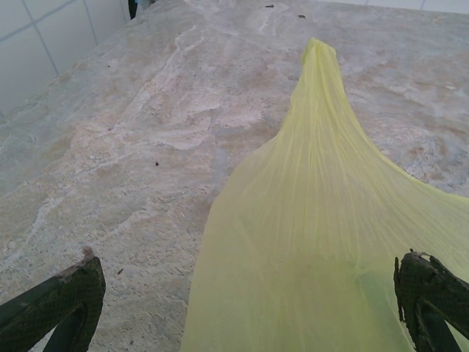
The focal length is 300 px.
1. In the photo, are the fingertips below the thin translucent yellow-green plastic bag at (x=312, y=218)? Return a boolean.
true
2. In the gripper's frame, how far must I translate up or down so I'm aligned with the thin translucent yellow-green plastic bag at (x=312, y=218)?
2.7 cm down
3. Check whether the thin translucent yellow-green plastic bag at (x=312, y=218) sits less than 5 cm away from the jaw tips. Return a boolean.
false
